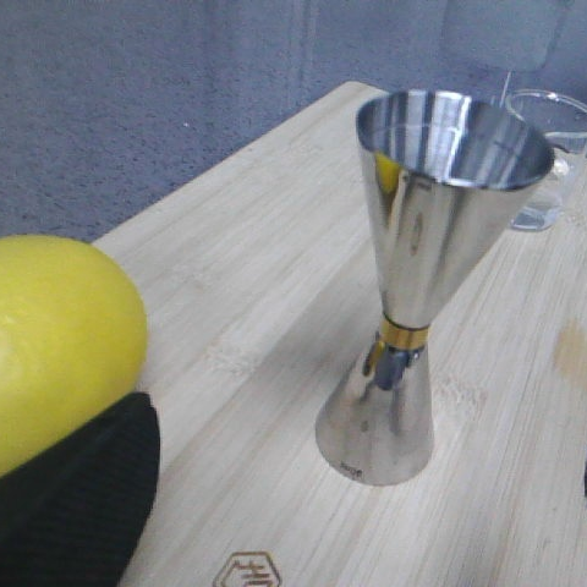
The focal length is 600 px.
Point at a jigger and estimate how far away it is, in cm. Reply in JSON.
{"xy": [450, 164], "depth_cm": 16.5}
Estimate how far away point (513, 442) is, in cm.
21.6
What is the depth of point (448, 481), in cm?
20.0
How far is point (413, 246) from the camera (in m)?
0.141
